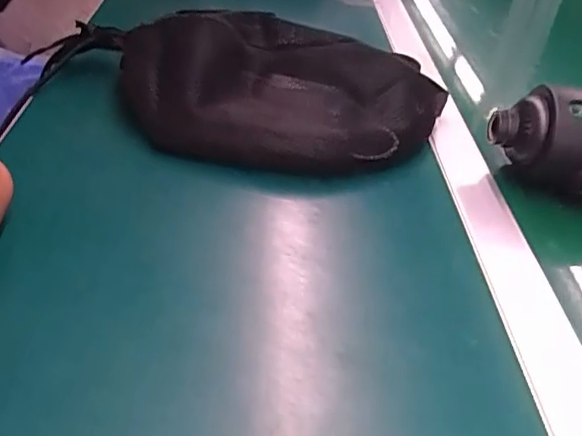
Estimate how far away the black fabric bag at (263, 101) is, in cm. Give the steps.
Edge pixels: (120, 66), (441, 113)
True span ≈ 27.9 cm
Span in pixels = √((441 − 120)² + (113 − 66)²) = 324 px
Focal length ≈ 570 px
Depth = focal length × true span / span in pixels = 570 × 27.9 / 324 = 49.1 cm
